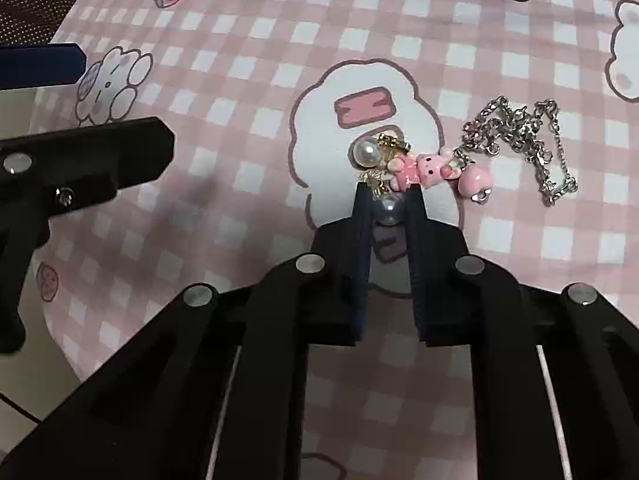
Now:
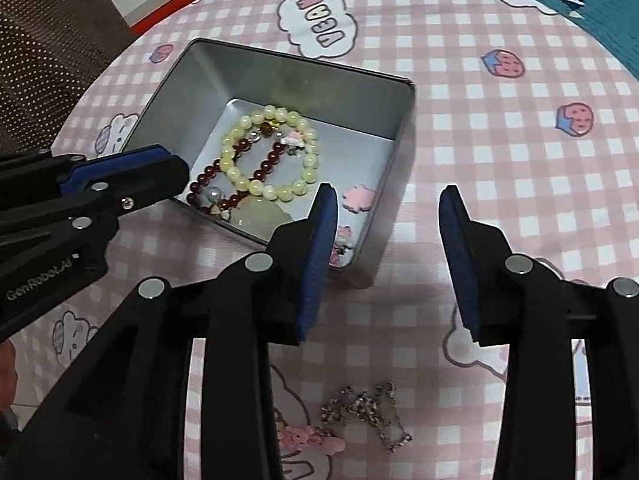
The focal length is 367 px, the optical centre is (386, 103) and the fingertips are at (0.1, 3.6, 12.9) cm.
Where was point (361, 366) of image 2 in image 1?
[518, 78]
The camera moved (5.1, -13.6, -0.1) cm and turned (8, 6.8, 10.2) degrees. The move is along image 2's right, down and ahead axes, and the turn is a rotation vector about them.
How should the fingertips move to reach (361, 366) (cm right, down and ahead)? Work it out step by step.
Match in image 1: (518, 78)
Lens distortion: too large to triangulate
Depth by eye: about 15.6 cm
Right of the camera: about -1.3 cm
Down from the camera: about 13.8 cm
Offset = (right, down, depth) - fingertips = (-1.3, 13.8, 15.6) - (0.1, 3.6, 12.9) = (-1.4, 10.2, 2.7) cm
Would closing now pinch that exact spot? no
